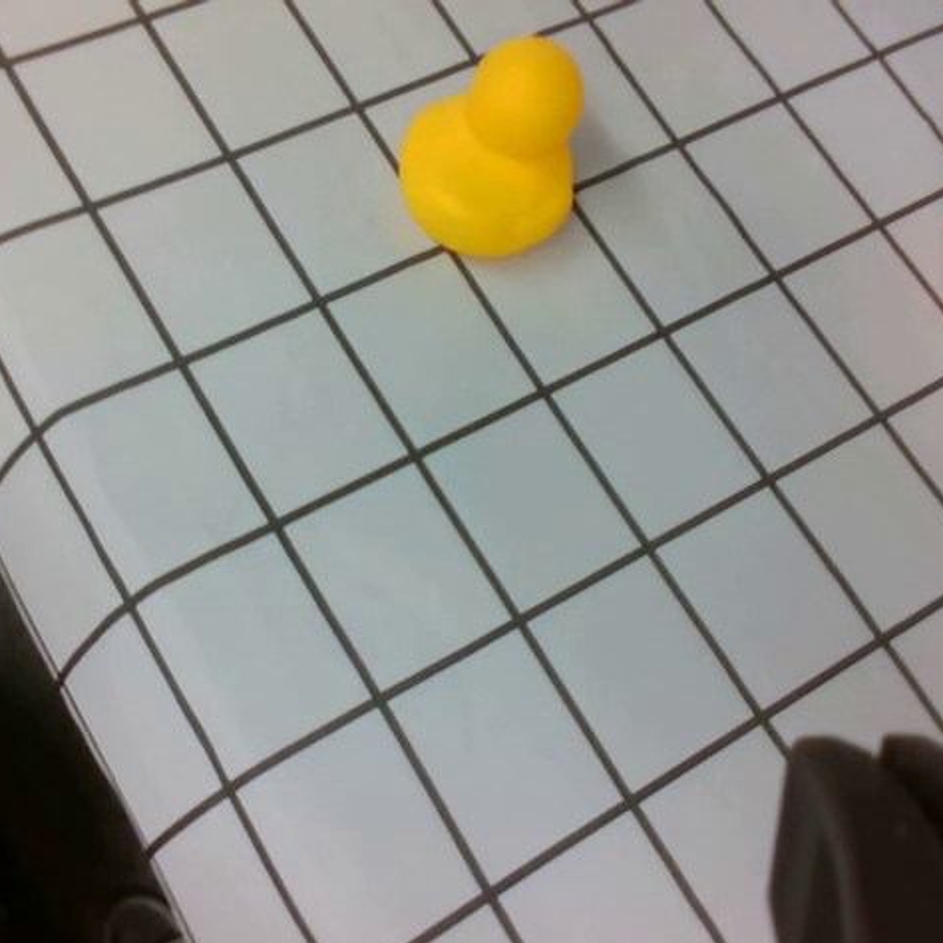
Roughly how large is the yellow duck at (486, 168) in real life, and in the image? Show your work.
Physical size ≈ 5.1 cm
Edges: (478, 257), (499, 46)
Apparent size = √((499 - 478)² + (257 - 46)²) = 212 px
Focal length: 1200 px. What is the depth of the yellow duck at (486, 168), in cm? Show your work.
Depth = focal length × physical size / apparent size = 1200 × 5.1 / 212 = 28.9 cm
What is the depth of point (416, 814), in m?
0.262
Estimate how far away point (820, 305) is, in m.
0.325
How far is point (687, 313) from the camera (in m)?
0.319
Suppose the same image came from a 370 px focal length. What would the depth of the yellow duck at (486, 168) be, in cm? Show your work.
Depth = focal length × physical size / apparent size = 370 × 5.1 / 212 = 8.9 cm
